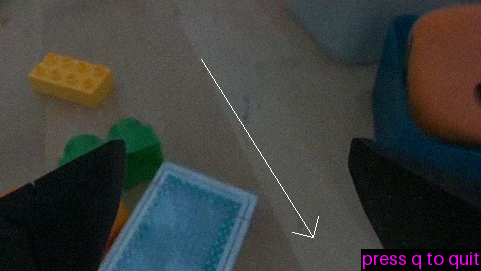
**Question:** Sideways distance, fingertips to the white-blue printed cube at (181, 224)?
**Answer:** Left by 2.3cm.

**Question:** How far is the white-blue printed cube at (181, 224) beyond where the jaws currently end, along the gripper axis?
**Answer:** 6.7cm.

